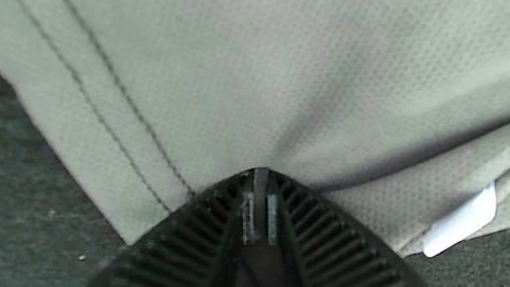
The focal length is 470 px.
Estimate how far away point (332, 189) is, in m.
0.16
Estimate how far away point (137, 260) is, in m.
0.10
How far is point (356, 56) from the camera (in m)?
0.14
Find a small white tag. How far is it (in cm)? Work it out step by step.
Position in the image: (461, 222)
Edge pixels: (421, 251), (497, 197)
Apparent size = √((497 - 421)² + (251 - 197)²) = 93 px
Actual size ≈ 3.1 cm
Distance from the camera = focal length × actual size / apparent size = 470 × 3.1 / 93 = 15.7 cm
